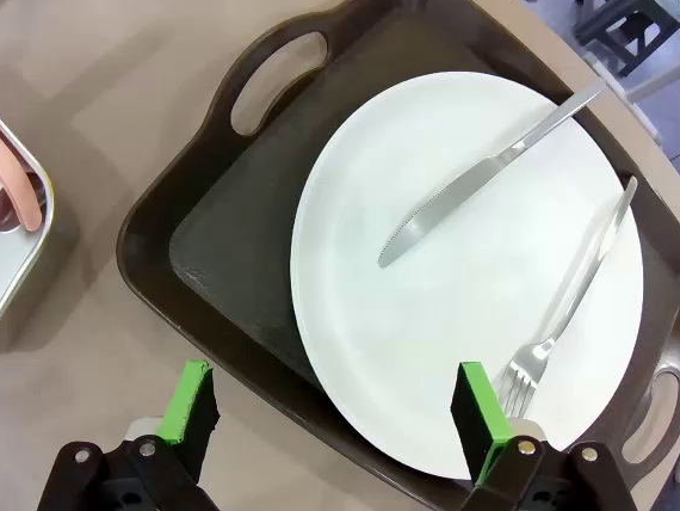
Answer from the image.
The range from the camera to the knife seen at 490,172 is 10 inches.
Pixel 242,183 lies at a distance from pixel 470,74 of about 6 inches.
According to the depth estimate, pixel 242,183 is 10 inches from the camera.
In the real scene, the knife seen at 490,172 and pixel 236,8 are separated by 8 inches, point to point.
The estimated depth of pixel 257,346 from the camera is 9 inches.
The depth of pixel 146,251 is 9 inches.
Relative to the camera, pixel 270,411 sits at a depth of 9 inches.
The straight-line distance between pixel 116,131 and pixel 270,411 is 8 inches.
